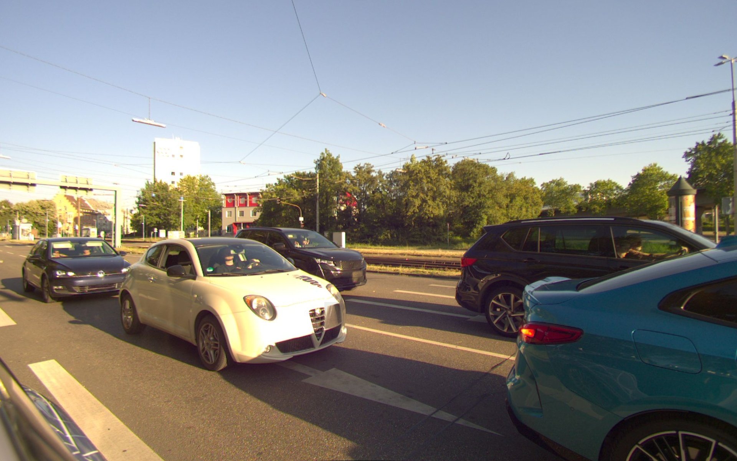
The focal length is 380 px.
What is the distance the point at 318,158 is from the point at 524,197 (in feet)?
110

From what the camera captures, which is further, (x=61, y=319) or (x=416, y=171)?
(x=416, y=171)

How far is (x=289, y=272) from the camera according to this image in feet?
16.3

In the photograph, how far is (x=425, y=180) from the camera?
49203mm

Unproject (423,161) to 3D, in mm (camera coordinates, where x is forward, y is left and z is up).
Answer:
(48946, -7739, 8462)

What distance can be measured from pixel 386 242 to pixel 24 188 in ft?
121

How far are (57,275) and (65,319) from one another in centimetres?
201

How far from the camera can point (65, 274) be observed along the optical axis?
27.9 feet

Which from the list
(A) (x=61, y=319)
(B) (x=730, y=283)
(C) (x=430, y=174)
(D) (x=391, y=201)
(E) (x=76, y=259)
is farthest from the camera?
(D) (x=391, y=201)

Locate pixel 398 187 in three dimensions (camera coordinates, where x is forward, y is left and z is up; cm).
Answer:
(5801, -539, 619)

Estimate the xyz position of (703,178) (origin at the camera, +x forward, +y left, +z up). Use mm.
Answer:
(58223, -51842, 7454)

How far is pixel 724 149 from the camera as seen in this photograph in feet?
189

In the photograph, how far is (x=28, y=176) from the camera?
33.3 m

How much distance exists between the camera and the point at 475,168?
48909 millimetres

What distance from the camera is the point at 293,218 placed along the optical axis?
6303 cm

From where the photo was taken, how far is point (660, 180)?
72796mm

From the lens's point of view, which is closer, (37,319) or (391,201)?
(37,319)

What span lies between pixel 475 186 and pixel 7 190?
47.4 m

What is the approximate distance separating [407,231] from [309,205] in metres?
20.6

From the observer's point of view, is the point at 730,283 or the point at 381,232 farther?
the point at 381,232

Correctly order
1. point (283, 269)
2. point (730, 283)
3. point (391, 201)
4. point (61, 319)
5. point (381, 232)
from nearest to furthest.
1. point (730, 283)
2. point (283, 269)
3. point (61, 319)
4. point (381, 232)
5. point (391, 201)

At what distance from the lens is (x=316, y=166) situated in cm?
6308

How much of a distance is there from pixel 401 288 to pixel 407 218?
37866 mm
